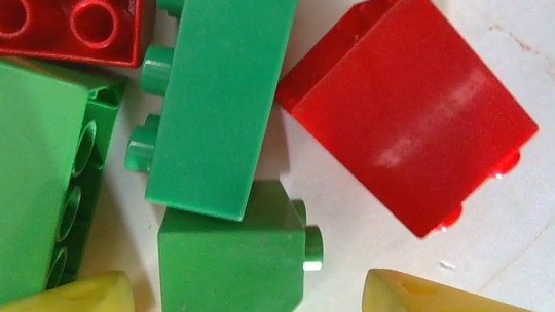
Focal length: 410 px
Q1. If the long green brick at column 221, row 49 and the red brick at column 405, row 106 were packed into a tray keeping their left-to-right order from the photo, which end would the long green brick at column 221, row 49 go in, right or left?
A1. left

Q2. If the robot visits the long green brick at column 221, row 49 first and then the red brick at column 405, row 106, which way does it travel between them, left or right?
A2. right

